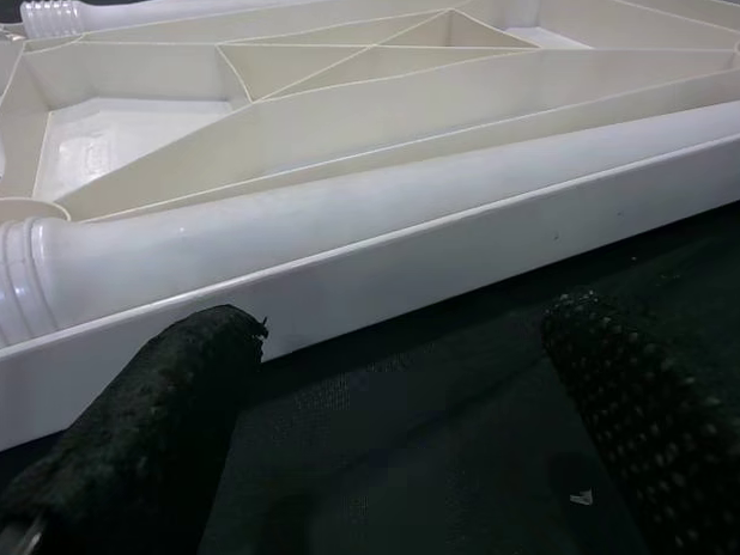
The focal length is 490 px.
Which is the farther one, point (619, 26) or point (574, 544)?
point (619, 26)

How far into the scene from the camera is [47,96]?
267 millimetres

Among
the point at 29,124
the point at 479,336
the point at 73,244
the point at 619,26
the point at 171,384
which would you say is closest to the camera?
the point at 171,384

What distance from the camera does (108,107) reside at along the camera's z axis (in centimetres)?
27.3

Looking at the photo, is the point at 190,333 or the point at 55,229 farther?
the point at 55,229

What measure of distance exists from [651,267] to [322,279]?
0.407 feet

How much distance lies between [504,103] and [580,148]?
101mm

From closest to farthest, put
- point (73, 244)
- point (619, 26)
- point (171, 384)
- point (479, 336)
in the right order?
point (171, 384) → point (73, 244) → point (479, 336) → point (619, 26)

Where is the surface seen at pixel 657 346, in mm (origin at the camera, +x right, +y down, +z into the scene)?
(40, 10, 68)

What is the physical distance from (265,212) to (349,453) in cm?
6.6

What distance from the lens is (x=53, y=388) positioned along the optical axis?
112 millimetres

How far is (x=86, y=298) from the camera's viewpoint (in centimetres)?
10.5

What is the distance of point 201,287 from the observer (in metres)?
0.114

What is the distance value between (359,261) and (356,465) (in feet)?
0.173

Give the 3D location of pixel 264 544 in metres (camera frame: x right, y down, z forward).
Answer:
(-0.024, 0.061, 0.110)

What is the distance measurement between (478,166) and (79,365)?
0.369ft

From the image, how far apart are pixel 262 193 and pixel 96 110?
0.675ft

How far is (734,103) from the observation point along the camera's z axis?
6.67 inches

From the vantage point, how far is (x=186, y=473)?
0.213 feet

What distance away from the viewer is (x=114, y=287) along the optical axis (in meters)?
0.107

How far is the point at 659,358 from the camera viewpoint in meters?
0.066

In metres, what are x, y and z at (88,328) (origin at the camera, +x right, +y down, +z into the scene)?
(-0.062, 0.011, 0.106)

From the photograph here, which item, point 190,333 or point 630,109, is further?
point 630,109
